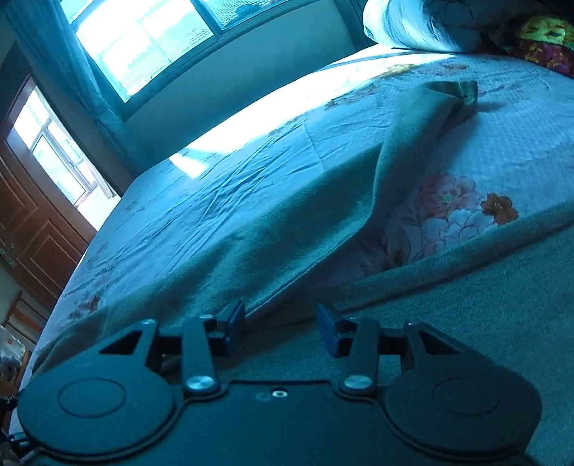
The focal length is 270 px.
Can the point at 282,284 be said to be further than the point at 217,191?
No

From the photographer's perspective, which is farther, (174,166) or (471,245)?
(174,166)

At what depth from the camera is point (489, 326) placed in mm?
108

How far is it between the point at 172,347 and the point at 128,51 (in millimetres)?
2072

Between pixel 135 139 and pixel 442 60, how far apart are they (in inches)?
66.46

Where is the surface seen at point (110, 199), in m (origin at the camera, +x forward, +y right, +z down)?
(3.183, -2.413, -0.649)

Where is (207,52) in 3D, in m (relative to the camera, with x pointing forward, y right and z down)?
(1.245, -0.439, -1.143)

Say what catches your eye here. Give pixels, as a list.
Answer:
- rolled quilt (412, 25)
- wooden door (32, 229)
- window (143, 47)
- pants (287, 229)
- cuff (456, 91)

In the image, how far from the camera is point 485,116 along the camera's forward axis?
220 millimetres

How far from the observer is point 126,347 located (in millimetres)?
74

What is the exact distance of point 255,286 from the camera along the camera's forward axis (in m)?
0.176

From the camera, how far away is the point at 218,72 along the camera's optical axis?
1306 mm

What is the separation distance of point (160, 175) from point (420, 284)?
101.0cm

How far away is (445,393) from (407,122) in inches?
10.21

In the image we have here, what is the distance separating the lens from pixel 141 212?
0.697 meters

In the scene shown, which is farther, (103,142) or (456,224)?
(103,142)

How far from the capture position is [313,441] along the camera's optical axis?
1.58 inches

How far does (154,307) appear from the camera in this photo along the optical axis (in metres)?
0.204
